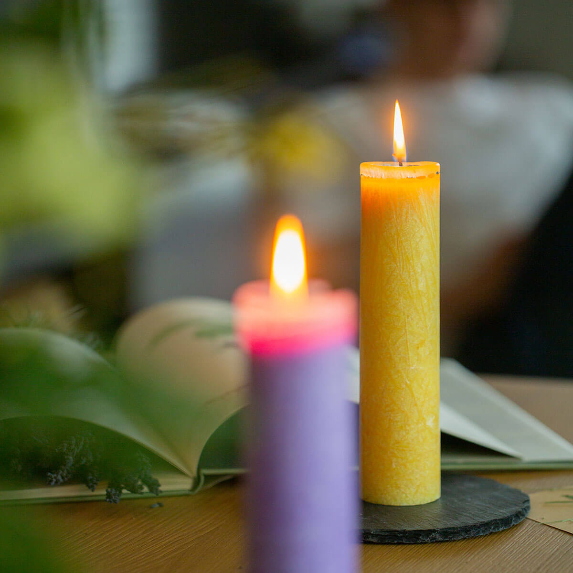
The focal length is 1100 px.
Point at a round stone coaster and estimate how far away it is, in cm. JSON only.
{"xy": [447, 513], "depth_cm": 55.4}
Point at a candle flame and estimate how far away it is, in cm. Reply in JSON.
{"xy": [289, 260], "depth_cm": 37.7}
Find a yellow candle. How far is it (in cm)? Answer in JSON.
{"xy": [400, 333], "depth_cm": 55.9}
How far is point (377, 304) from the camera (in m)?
0.56
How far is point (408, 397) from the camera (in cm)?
56.1
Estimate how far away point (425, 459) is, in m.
0.56
